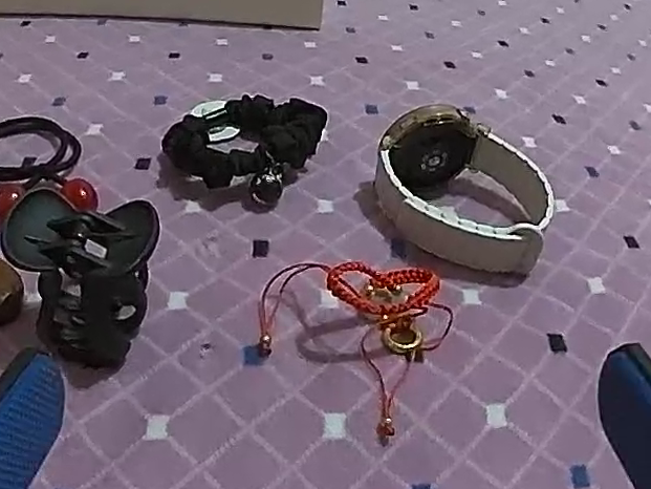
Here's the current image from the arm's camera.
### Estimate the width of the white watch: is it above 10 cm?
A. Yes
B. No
B

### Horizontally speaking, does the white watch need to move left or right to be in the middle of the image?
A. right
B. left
B

